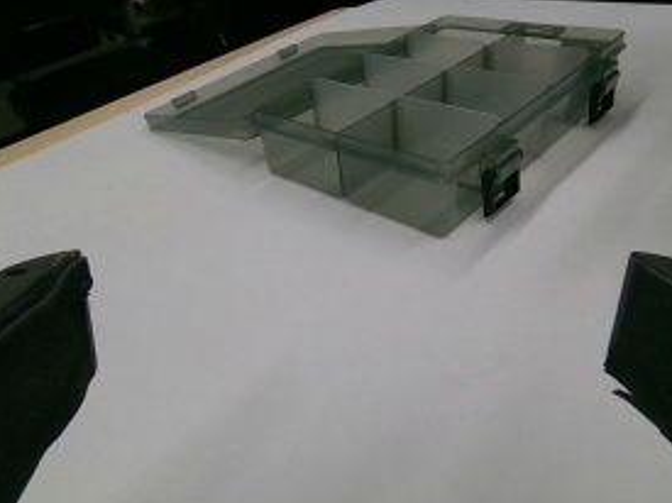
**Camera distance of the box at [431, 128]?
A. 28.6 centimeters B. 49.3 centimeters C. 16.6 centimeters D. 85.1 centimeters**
A.

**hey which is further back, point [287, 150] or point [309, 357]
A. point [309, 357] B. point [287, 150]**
B.

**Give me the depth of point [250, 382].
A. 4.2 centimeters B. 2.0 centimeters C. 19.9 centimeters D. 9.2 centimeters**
C.

